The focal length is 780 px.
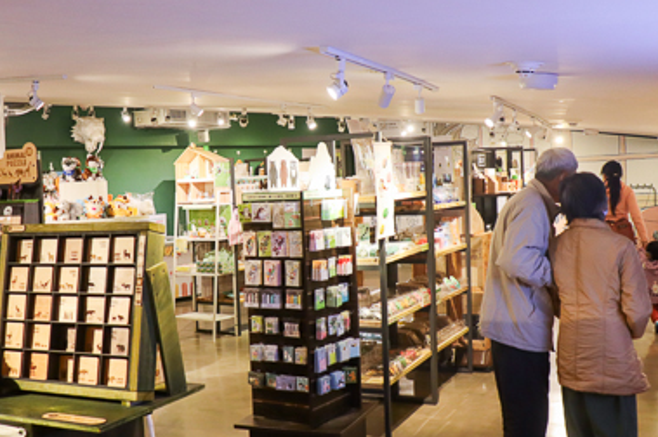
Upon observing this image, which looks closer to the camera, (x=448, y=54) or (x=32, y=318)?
(x=32, y=318)

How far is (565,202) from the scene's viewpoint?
13.6 ft

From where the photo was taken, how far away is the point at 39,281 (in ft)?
11.4

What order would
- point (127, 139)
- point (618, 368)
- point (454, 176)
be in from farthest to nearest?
point (127, 139) > point (454, 176) > point (618, 368)

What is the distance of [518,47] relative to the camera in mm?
5179

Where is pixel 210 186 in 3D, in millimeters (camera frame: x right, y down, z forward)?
(-1726, -469, 11306)

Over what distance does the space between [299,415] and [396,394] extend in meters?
2.02

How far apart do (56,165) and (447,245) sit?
6.01 m

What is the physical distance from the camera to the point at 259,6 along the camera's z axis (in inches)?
151

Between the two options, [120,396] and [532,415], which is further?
[532,415]

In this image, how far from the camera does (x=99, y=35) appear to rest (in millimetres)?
4573

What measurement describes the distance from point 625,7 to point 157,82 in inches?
174

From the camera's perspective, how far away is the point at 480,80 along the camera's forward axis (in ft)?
23.6

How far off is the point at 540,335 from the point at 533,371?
0.70 ft

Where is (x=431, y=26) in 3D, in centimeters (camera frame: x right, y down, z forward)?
(57, -108, 445)

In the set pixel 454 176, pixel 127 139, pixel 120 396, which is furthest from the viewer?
pixel 127 139

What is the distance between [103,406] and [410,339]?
12.0 ft

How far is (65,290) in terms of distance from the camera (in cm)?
340

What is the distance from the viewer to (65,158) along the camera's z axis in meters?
10.5

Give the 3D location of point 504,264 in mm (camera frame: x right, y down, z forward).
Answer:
(928, 245, 4236)

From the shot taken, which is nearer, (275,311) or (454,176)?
(275,311)

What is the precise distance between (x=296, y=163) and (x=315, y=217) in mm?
455

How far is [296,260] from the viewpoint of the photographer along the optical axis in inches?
187
